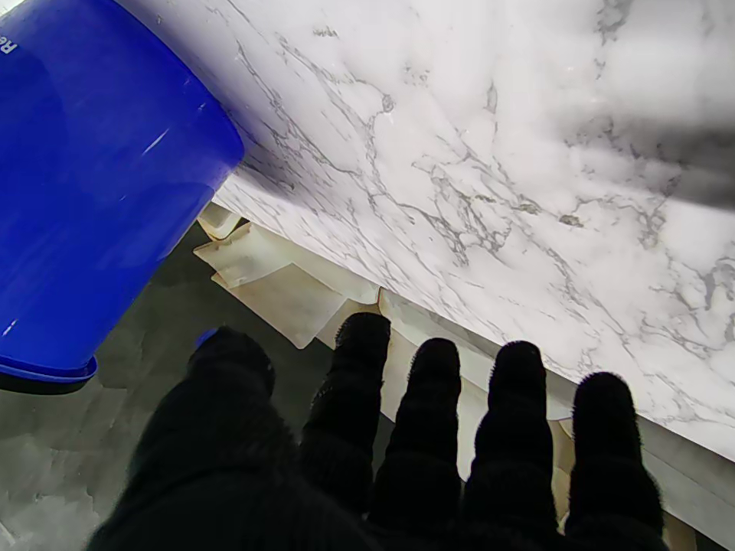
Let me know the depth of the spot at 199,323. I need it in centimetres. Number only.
95.6
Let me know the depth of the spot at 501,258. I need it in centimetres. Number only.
30.8
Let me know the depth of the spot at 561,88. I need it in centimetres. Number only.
16.0
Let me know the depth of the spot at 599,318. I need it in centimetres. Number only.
29.0
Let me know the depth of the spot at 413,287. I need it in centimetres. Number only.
50.6
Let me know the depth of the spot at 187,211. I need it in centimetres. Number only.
42.8
